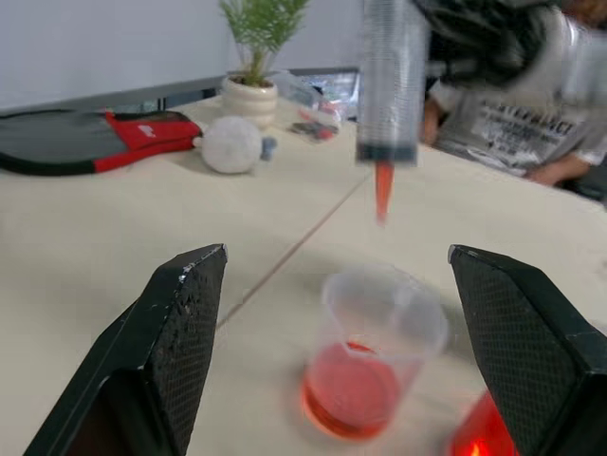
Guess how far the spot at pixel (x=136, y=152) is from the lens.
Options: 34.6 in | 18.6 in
18.6 in

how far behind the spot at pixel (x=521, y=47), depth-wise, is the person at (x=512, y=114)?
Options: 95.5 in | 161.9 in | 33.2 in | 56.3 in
33.2 in

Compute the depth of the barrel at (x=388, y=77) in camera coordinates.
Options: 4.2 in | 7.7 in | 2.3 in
7.7 in

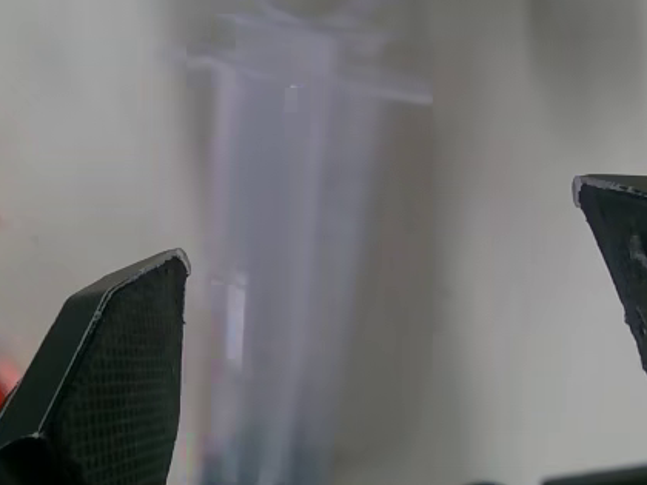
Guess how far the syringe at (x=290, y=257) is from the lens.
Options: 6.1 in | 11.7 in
6.1 in

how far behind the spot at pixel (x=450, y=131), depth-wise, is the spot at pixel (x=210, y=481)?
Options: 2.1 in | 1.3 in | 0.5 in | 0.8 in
2.1 in

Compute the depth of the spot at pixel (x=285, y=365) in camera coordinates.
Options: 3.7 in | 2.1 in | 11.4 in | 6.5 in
6.5 in

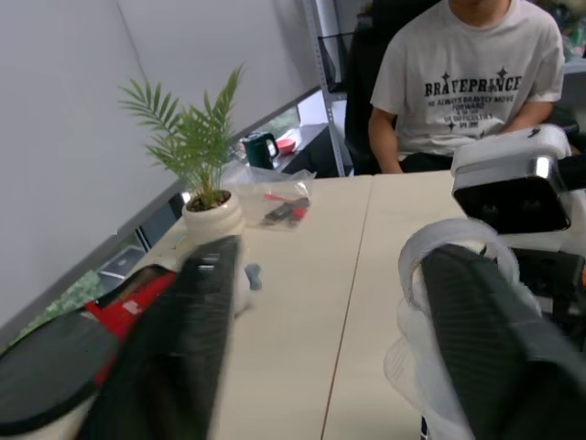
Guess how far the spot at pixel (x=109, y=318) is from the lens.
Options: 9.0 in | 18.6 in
18.6 in

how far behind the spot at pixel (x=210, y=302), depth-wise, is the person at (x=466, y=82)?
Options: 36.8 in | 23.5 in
36.8 in

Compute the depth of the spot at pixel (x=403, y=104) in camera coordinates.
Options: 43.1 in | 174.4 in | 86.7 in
43.1 in

